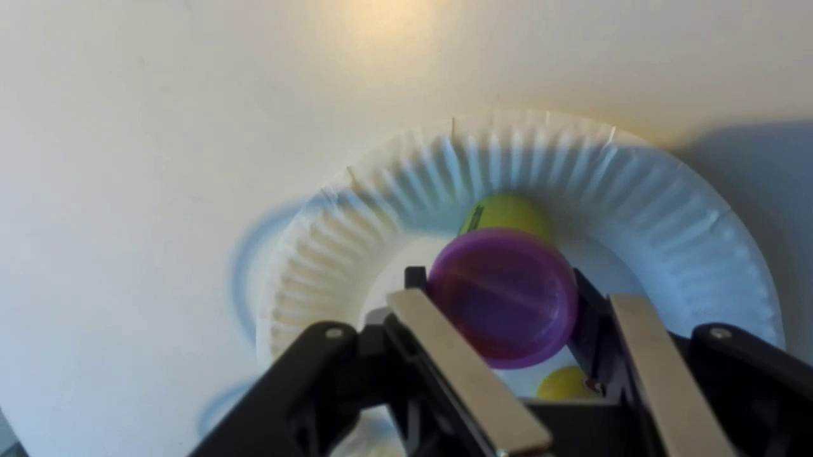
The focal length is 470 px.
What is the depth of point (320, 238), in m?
0.196
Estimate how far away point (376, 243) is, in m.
0.203
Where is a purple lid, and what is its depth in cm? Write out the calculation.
Position in the image: (505, 298)
Endpoints: (459, 236), (560, 348)
Span in the image = sqrt((560 - 459)^2 + (348 - 236)^2) = 151 px
Actual span: about 4.8 cm
Depth = focal length * actual span / span in the image = 470 * 4.8 / 151 = 14.9 cm
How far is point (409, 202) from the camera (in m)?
0.193
